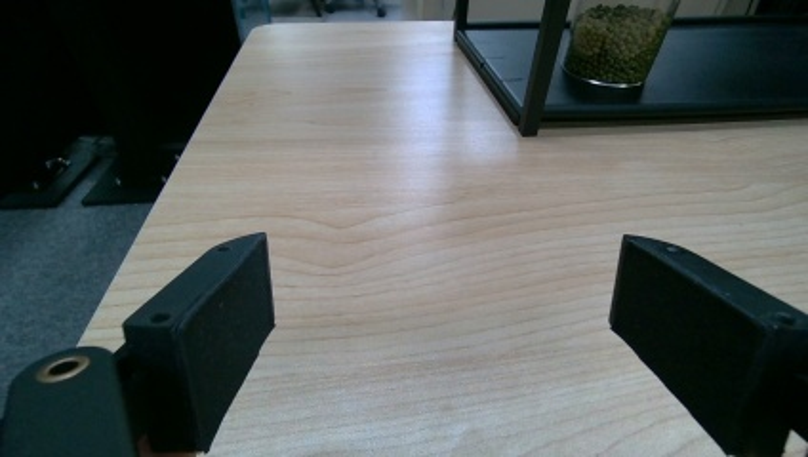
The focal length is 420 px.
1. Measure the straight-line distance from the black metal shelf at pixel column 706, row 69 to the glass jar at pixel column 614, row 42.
4.3 inches
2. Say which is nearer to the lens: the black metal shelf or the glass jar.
the glass jar
